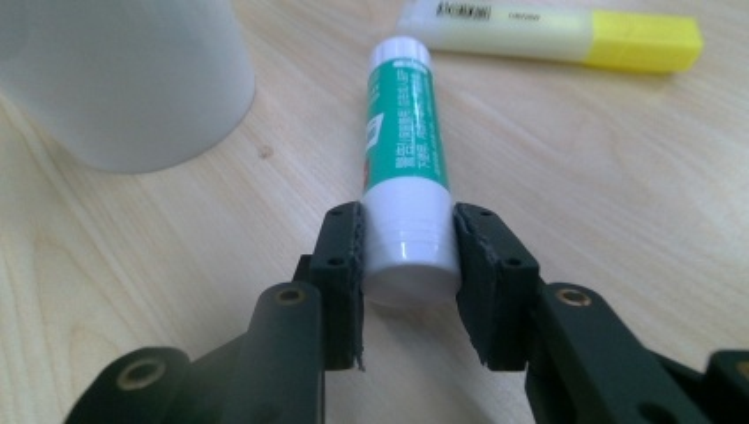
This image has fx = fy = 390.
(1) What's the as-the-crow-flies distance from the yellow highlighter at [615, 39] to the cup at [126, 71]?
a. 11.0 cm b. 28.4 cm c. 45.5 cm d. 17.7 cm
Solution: d. 17.7 cm
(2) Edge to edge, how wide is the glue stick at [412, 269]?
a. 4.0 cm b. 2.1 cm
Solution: b. 2.1 cm
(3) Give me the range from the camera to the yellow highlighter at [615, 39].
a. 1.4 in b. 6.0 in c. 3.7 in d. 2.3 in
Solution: b. 6.0 in
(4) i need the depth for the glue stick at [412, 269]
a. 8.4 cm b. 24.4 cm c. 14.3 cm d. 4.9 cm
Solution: a. 8.4 cm
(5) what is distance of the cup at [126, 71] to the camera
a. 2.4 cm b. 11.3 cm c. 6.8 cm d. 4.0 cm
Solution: b. 11.3 cm
